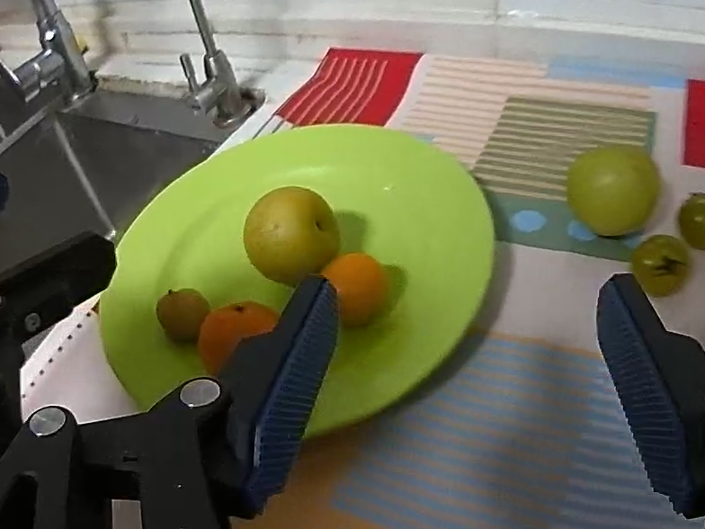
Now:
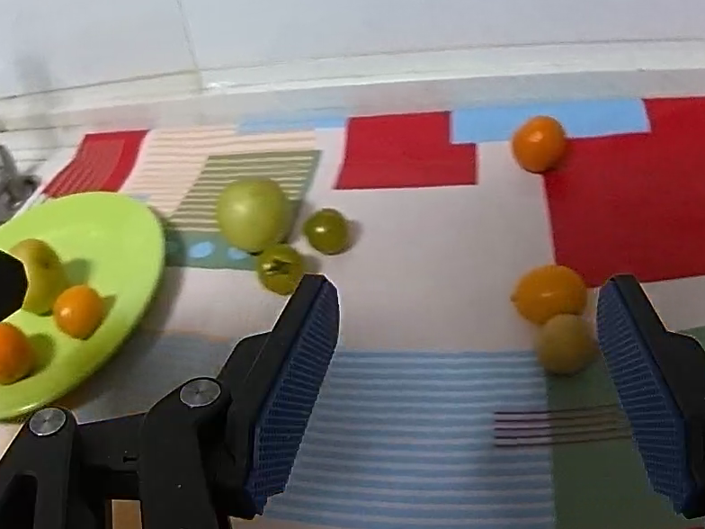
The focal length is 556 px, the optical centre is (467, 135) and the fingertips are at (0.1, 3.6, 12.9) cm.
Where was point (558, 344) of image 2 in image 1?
out of view
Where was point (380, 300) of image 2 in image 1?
out of view
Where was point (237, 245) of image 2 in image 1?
[590, 223]
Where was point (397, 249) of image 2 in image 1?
out of view
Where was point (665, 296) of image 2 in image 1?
out of view
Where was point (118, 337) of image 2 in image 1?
[445, 337]
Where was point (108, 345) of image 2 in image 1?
[426, 346]
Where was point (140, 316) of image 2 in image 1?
[476, 310]
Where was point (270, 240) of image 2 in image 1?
[637, 225]
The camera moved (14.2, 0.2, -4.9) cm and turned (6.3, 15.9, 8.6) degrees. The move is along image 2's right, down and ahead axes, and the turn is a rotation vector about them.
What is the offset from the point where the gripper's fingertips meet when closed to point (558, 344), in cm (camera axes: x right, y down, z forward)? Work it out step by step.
Same point in image 1: out of view, so can't triangulate
Estimated depth ≈ 24.6 cm
Right of the camera ≈ 4.3 cm
Down from the camera ≈ 9.9 cm
Offset = (right, down, depth) − fingertips = (4.3, 9.9, 24.6) − (0.1, 3.6, 12.9) = (4.2, 6.3, 11.7) cm
Between the fingers? no
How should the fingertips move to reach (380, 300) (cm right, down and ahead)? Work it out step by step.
Same point in image 1: out of view, so can't triangulate
Estimated depth ≈ 30.6 cm
Right of the camera ≈ -5.0 cm
Down from the camera ≈ 9.4 cm
Offset = (right, down, depth) − fingertips = (-5.0, 9.4, 30.6) − (0.1, 3.6, 12.9) = (-5.1, 5.8, 17.7) cm
Between the fingers? no
